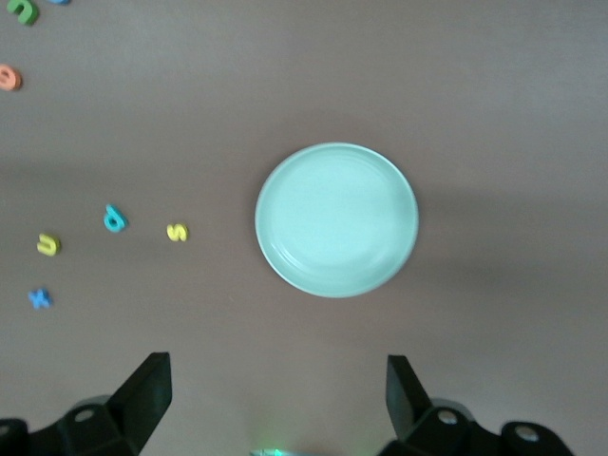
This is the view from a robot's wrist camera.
**How far off is the surface at (380,229) from whoever took this picture? Give it in millimeters. Return JSON.**
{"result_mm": 472}

**In this picture, how far from the camera is the surface at (508,378)? Give it in millimeters. Return JSON.**
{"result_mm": 541}

**Distance of the green plate at (336,218) from the lens? Give it in millimeters. Return JSON.**
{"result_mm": 471}

**Find the depth of the surface at (296,278). Give it in millimeters. Return JSON.**
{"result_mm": 487}

**Camera-to-surface at (282,321) range? Give it in millimeters. Return JSON.**
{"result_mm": 527}

**The surface at (495,248): more than 280 mm from the lens or not? Return JSON.**
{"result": true}

**Could you estimate how far the surface at (546,240) is from the camera? Give it in millimeters. Return JSON.**
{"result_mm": 475}

**So how far away from us is the surface at (181,237) in this picture? Give it in millimeters. Return JSON.**
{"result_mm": 490}

